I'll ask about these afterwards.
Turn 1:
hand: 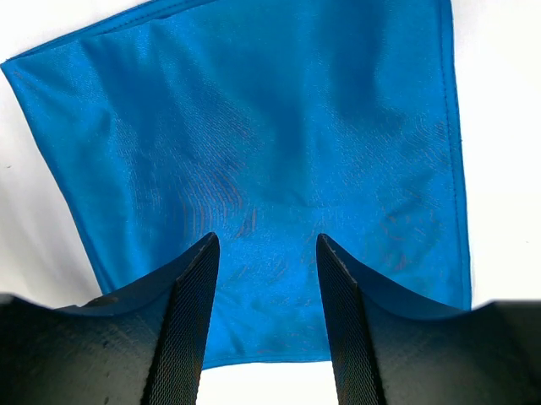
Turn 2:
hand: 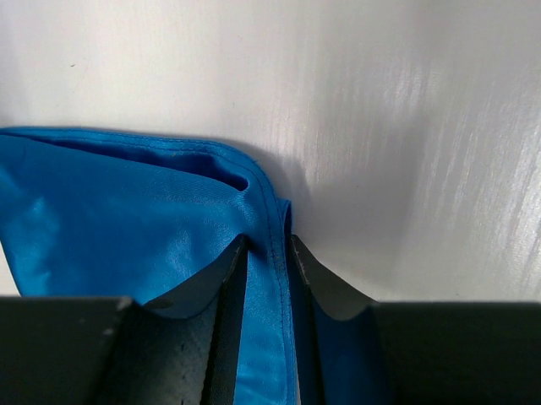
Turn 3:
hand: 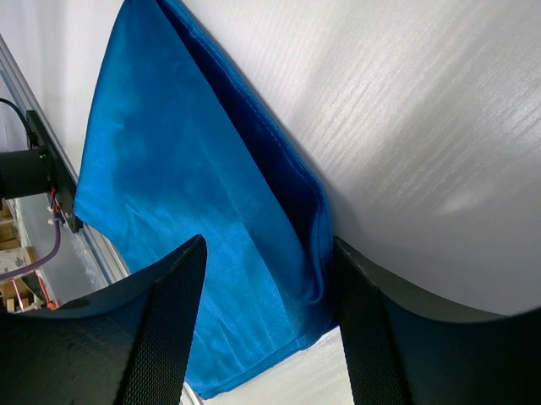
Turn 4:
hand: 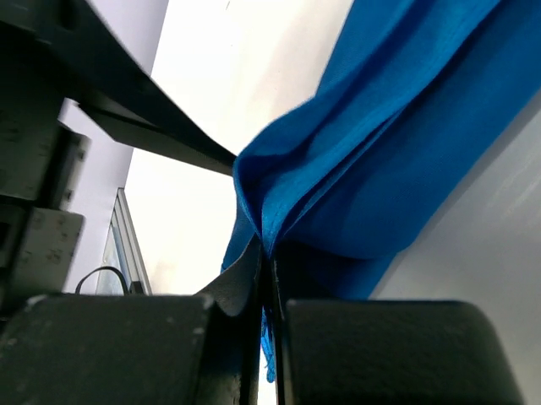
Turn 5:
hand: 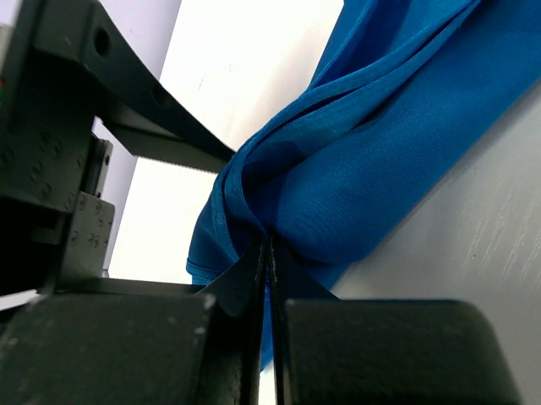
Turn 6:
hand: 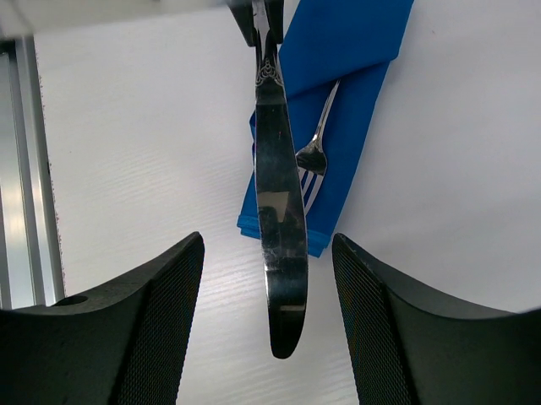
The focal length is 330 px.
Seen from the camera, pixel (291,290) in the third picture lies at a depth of 15.0 centimeters.
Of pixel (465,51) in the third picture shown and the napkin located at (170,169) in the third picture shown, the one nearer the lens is pixel (465,51) in the third picture shown.
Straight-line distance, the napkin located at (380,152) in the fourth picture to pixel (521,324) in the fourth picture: 7.0 centimeters.
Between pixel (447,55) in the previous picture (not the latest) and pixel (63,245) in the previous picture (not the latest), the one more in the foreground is pixel (447,55) in the previous picture (not the latest).
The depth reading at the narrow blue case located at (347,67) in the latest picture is 25.3 centimeters.
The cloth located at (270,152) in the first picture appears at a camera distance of 20.1 centimeters.
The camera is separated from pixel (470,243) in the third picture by 11.0 centimeters.
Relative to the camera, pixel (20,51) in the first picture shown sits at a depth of 20.3 centimeters.
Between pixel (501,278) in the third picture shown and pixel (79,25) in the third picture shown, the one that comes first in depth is pixel (501,278) in the third picture shown.
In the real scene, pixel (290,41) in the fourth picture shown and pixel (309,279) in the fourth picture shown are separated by 16.7 centimeters, point to point.
